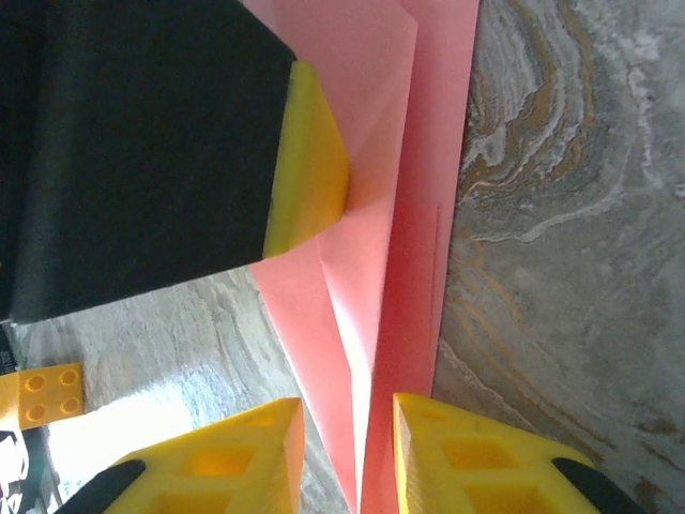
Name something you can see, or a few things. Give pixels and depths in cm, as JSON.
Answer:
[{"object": "paper", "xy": [375, 268], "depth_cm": 11.0}]

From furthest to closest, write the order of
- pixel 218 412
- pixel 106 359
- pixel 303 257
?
pixel 106 359 → pixel 218 412 → pixel 303 257

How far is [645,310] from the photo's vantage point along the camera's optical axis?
0.248 ft

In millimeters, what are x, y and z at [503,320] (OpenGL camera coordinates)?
(35, -14, -92)

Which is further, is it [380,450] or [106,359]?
[106,359]

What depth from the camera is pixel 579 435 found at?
8.2 centimetres

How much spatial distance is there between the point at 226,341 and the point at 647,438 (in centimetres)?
12.9

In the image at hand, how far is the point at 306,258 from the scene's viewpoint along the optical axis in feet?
0.426

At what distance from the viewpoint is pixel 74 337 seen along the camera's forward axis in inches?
10.33

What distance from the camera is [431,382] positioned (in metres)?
0.102

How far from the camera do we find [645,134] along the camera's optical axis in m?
0.076

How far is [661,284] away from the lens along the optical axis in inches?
2.92

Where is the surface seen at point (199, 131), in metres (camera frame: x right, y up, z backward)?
(-0.021, 0.019, -0.062)

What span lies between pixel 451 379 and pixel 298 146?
0.065m

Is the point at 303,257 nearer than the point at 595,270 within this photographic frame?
No

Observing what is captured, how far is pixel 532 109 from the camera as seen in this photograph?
8.9 centimetres

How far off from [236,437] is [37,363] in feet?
1.059
